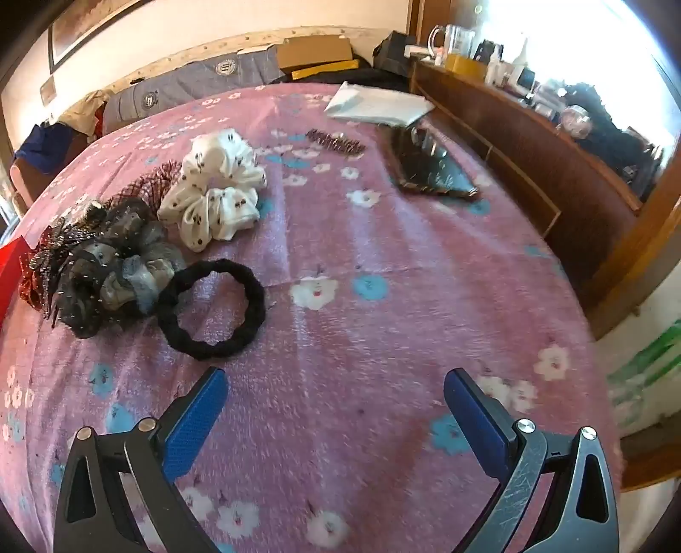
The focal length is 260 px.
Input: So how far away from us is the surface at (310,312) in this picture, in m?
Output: Its depth is about 0.137 m.
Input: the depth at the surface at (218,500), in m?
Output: Maybe 0.080 m.
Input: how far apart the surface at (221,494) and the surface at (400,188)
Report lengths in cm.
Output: Around 24.4 cm.
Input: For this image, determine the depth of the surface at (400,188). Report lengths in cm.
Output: The camera is 20.7 cm from the surface at (400,188).
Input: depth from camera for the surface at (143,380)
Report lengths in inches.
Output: Estimated at 4.2 in.
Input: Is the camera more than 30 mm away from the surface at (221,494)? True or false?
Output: True.
